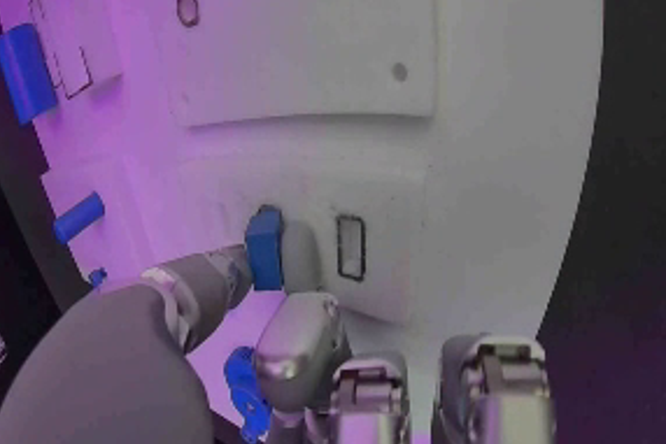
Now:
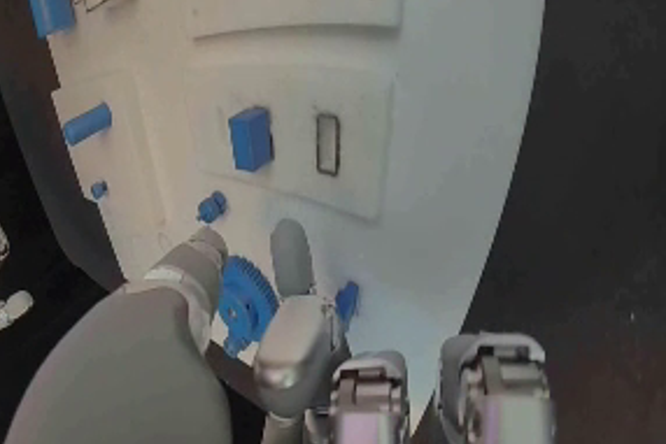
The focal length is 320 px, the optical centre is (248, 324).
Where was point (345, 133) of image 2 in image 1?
[371, 235]
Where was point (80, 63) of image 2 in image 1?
[67, 148]
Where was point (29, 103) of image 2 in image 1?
[21, 190]
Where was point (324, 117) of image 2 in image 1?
[346, 218]
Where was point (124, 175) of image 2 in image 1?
[123, 264]
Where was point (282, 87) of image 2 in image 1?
[295, 184]
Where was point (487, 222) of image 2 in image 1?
[530, 320]
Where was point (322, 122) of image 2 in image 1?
[343, 223]
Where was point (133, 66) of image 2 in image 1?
[123, 155]
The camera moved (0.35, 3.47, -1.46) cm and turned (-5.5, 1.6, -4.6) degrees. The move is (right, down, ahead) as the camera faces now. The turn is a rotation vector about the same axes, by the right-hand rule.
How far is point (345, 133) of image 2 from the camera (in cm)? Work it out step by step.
Same point in image 1: (371, 235)
Lens distortion: too large to triangulate
Estimated depth ~ 13.3 cm
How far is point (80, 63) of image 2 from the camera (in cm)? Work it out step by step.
Same point in image 1: (67, 148)
Lens distortion: too large to triangulate
Estimated depth ~ 21.4 cm
